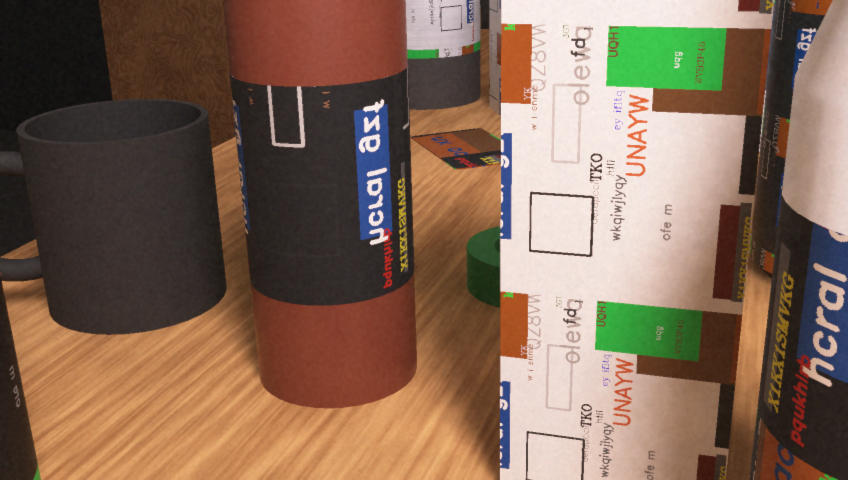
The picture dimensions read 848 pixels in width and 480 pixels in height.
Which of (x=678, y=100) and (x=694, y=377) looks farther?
(x=694, y=377)

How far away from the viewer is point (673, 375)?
0.880ft

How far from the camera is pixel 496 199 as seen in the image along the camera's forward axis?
1.817 feet

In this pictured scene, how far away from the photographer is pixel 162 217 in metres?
0.39

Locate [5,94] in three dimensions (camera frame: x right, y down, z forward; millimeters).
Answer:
(-1587, -552, 3701)

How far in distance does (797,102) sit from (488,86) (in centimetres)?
65.8

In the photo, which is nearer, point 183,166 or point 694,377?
point 694,377

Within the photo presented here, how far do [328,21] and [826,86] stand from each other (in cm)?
16.4

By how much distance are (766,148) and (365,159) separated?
19.9 centimetres

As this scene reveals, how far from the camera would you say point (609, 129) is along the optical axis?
0.25 meters

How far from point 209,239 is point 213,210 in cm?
1.3

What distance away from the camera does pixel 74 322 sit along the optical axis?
16.02 inches

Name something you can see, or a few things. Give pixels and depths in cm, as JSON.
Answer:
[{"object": "card", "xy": [463, 147], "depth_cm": 65.3}]

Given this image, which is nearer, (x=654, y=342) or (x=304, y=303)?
(x=654, y=342)

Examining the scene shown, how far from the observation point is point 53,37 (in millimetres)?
3521

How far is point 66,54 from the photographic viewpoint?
352.5cm

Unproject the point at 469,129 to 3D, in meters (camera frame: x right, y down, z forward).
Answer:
(0.032, -0.079, 0.697)

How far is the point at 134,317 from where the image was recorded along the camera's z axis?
40.3 centimetres
